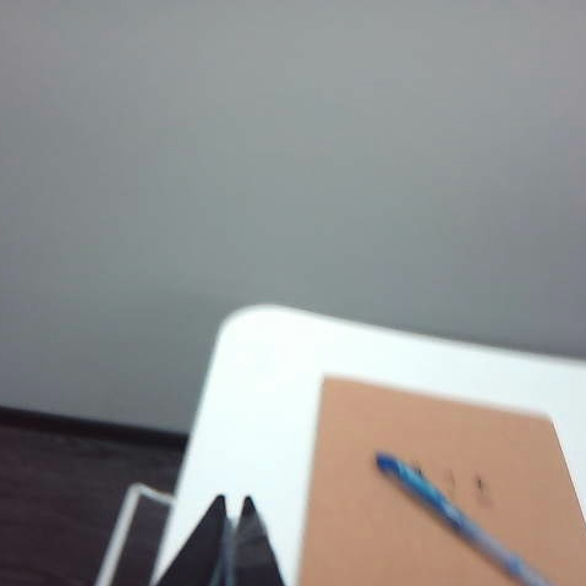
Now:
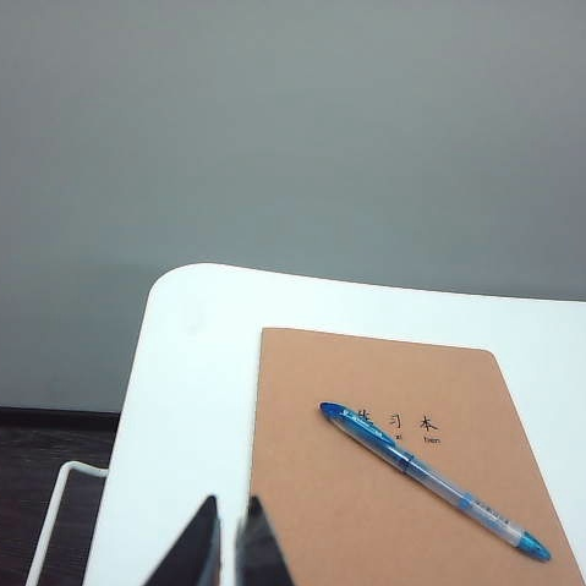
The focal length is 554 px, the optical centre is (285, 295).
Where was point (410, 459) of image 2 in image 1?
[462, 519]
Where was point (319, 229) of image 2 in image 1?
[378, 271]
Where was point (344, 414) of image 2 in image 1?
[399, 468]
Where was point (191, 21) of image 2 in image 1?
[272, 74]
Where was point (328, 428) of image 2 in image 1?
[384, 481]
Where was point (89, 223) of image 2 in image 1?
[161, 252]
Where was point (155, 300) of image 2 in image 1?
[224, 340]
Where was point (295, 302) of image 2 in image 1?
[356, 352]
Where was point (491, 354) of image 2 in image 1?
[549, 419]
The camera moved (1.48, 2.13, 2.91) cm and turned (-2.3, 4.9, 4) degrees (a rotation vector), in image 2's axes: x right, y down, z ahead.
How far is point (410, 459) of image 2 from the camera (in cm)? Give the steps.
Same point in image 1: (462, 519)
Lens distortion: small
Without the rotation = (462, 519) rotated by (2.3, -4.9, -4) degrees = (423, 478)
Disparity in y = 478 - 459 = 19 px
Pixels from centre = 478 - 295 = 183 px
Depth = (focal length · move down - pixels from centre · move ahead) / disparity = (554 · 2.13 - 183 · 2.91) / 19 = (1180.02 - 532.53) / 19 = 647.49 / 19 = 34.1 cm
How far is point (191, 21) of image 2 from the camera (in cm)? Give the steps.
Same point in image 1: (272, 74)
Lens distortion: small
Without the rotation = (272, 74) rotated by (2.3, -4.9, -4) degrees = (207, 49)
Disparity in y = 49 - 21 = 28 px
Pixels from centre = 49 - 295 = -246 px
Depth = (focal length · move down - pixels from centre · move ahead) / disparity = (554 · 2.13 - (-246) · 2.91) / 28 = (1180.02 - (-715.86)) / 28 = 1895.88 / 28 = 67.7 cm
